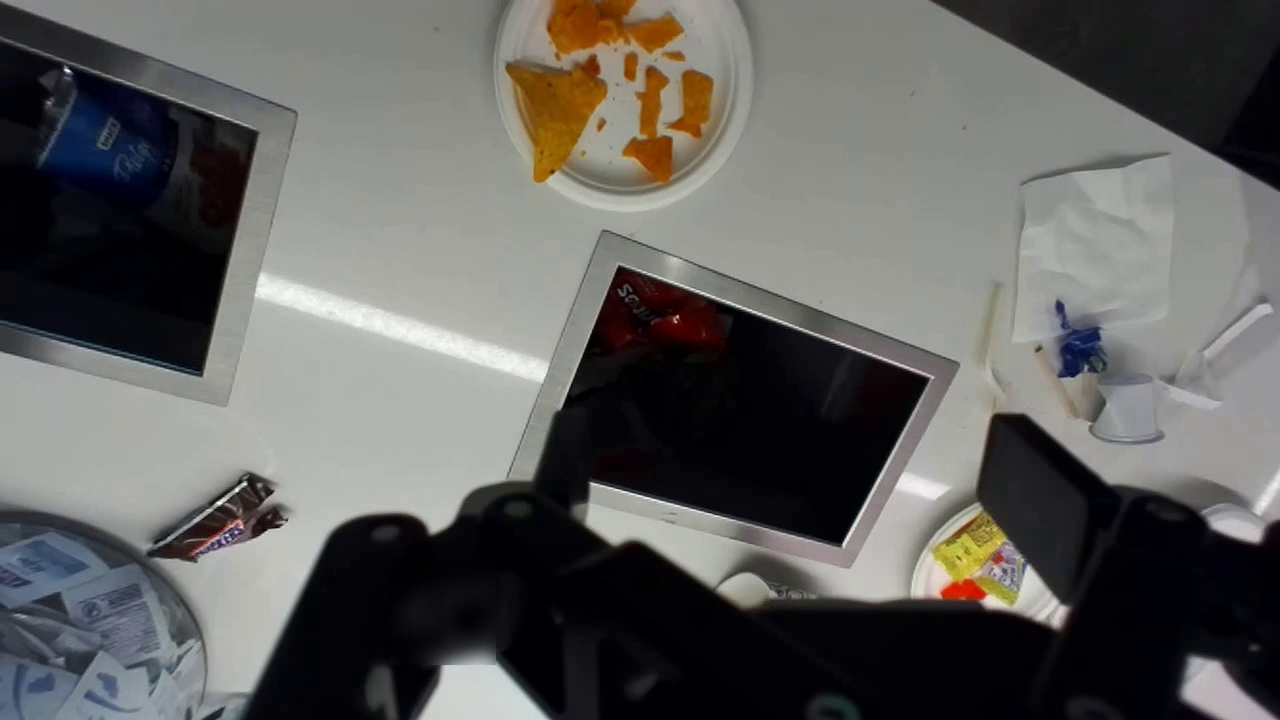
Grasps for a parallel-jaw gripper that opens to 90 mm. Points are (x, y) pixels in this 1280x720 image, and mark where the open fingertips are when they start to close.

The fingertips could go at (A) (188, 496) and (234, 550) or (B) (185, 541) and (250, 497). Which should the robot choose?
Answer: A

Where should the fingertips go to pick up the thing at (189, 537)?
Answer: [[172, 494], [263, 555]]

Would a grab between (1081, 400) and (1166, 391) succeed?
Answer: Yes

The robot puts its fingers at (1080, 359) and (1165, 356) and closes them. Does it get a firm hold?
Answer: No

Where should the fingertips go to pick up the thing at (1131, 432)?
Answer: [[1091, 449], [1152, 361]]

